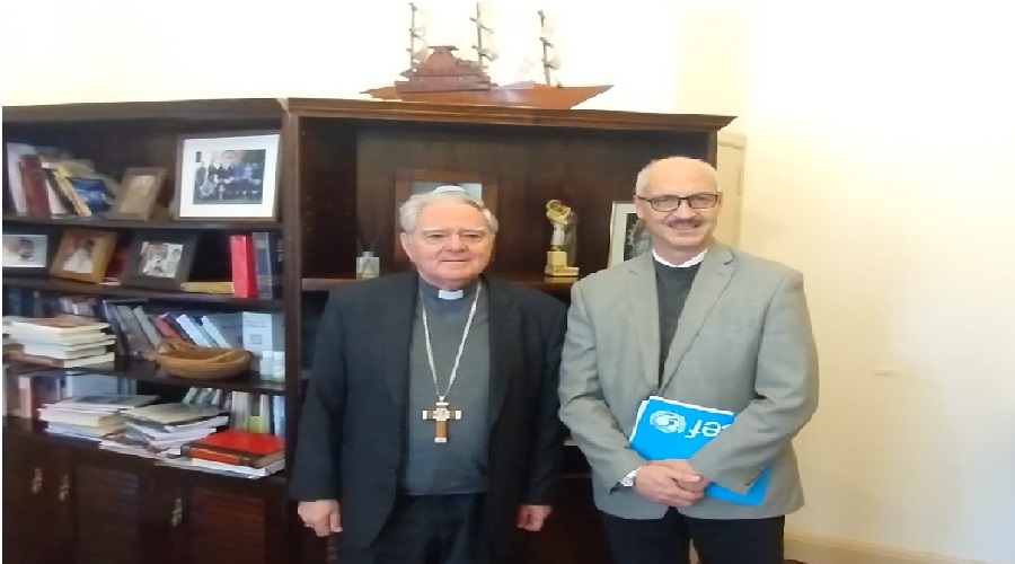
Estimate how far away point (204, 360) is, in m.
2.576
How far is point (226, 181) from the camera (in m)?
2.561
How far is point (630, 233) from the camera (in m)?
2.609
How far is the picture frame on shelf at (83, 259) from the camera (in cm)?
284.6
